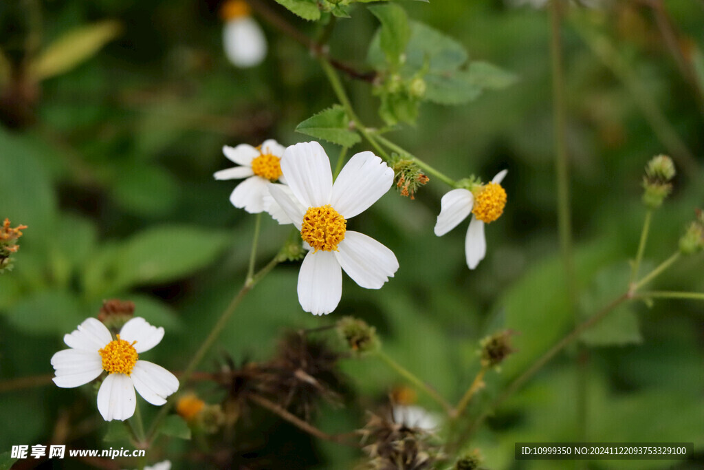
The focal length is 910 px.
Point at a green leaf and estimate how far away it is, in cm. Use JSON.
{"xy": [166, 254], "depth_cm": 26.5}
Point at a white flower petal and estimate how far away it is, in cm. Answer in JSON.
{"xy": [360, 184], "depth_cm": 18.5}
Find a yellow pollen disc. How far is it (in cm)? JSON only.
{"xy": [323, 228], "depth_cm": 18.4}
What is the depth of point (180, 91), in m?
0.33
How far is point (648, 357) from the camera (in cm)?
32.0
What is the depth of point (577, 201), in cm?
36.2
